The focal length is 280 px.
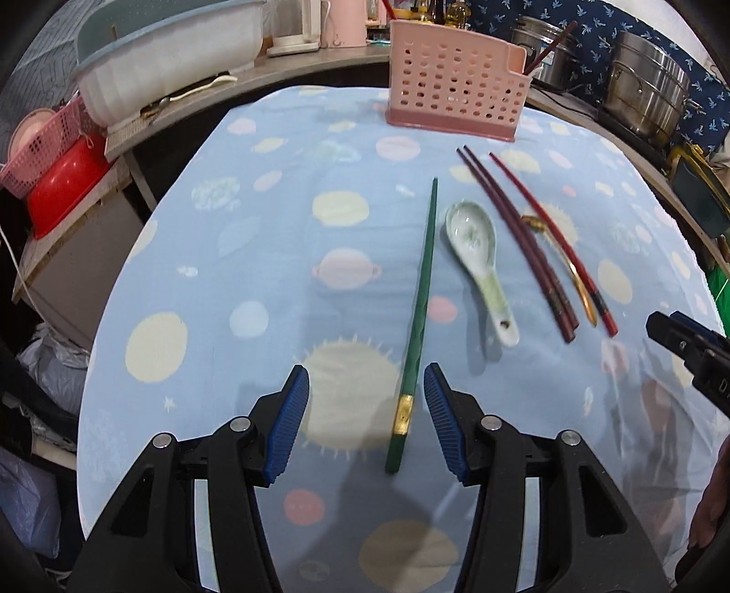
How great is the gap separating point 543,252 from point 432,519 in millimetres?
205

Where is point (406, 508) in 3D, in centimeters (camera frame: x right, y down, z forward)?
(2.0, 10.3, 10.6)

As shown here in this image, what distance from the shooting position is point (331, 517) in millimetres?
103

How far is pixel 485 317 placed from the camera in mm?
167

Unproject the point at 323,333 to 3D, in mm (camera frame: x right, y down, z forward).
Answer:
(-24, 22, 161)

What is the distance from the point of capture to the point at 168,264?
0.187m

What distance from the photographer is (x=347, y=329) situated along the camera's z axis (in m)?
0.162

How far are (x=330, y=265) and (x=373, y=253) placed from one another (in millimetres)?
31

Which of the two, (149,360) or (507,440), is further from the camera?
(149,360)

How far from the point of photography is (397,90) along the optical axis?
27.6cm

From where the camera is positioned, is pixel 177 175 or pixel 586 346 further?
pixel 177 175

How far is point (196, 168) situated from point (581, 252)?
0.418m

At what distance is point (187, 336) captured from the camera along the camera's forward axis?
6.16 inches

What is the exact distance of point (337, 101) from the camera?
0.349 m

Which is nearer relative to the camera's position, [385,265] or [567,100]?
[385,265]

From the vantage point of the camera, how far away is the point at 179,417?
12.7cm

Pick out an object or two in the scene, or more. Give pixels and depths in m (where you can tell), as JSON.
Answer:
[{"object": "white ceramic spoon", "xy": [479, 260], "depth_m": 0.184}, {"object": "pink perforated utensil holder", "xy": [456, 77], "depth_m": 0.248}, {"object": "green chopstick", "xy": [418, 310], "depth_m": 0.169}, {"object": "grey-white dish drainer", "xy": [168, 59]}, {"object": "red bowl", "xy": [63, 187]}, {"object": "gold spoon", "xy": [578, 282], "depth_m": 0.180}]

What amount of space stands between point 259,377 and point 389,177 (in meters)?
0.204
